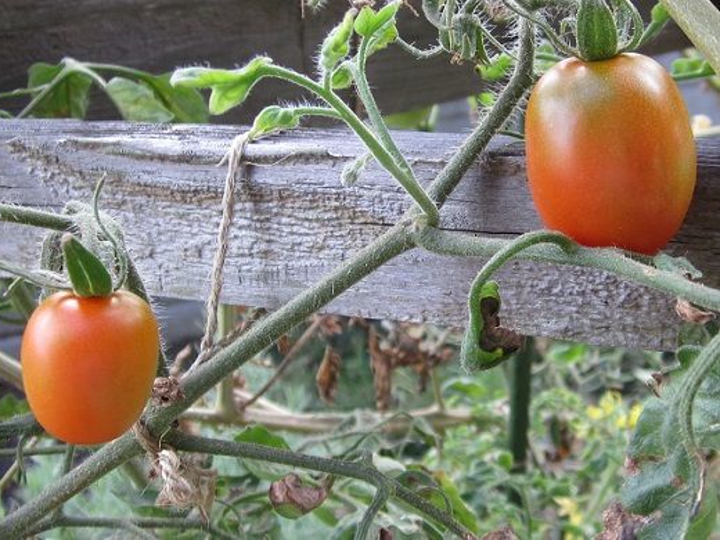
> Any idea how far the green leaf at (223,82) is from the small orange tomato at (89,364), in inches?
~3.3 in
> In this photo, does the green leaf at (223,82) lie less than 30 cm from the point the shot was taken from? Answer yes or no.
no
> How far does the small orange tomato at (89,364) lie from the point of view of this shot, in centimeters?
It's roughly 44.2 cm from the lens.
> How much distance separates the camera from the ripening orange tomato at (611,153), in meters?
Somewhere near 0.408 m.
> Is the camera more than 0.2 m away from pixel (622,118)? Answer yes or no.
yes
